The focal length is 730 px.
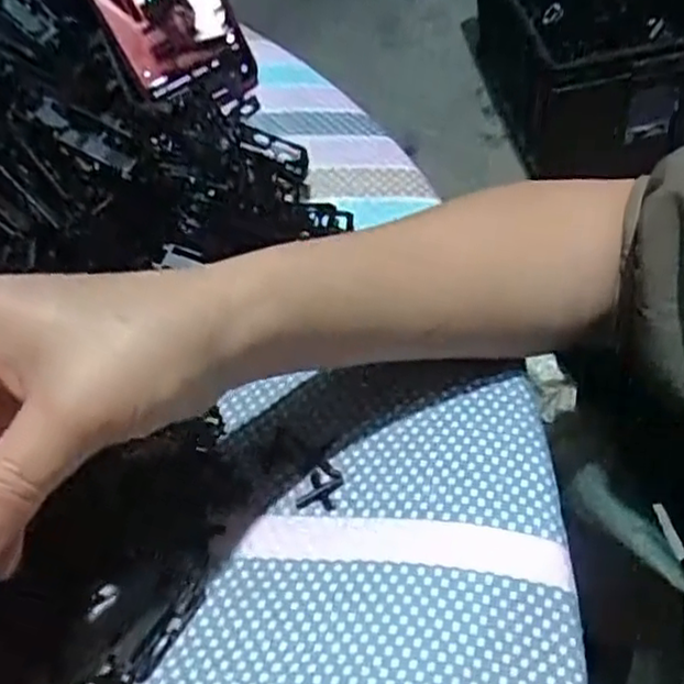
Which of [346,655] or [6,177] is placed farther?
[6,177]

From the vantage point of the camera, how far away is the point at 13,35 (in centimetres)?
41.6

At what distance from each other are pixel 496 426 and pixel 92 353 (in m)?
0.17

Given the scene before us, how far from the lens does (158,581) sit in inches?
11.97

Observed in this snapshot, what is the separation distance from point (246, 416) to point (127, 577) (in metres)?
0.08

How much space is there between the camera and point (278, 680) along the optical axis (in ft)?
0.89

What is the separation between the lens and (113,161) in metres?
0.36

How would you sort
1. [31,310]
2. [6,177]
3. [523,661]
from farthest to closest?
1. [6,177]
2. [523,661]
3. [31,310]

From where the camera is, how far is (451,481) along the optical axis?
1.002 feet

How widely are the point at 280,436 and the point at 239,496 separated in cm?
3.2

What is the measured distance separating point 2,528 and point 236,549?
0.11 meters

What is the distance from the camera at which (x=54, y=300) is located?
230mm

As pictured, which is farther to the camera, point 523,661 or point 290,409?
point 290,409

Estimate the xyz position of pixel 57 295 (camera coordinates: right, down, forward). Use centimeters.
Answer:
(-8.1, -1.3, 23.2)

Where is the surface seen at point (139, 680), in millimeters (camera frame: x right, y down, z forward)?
(-75, 127, 283)

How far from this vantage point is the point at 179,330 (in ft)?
0.73

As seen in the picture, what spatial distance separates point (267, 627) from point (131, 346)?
13.1cm

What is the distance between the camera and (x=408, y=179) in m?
0.42

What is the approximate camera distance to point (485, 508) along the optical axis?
11.60 inches

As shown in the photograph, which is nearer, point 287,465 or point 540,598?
point 540,598

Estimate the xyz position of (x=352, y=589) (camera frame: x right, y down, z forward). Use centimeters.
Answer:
(0.4, 9.8, 28.6)

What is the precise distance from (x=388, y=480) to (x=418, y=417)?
3.2cm

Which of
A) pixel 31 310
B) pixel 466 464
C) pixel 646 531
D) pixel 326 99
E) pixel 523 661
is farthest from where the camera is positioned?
pixel 326 99
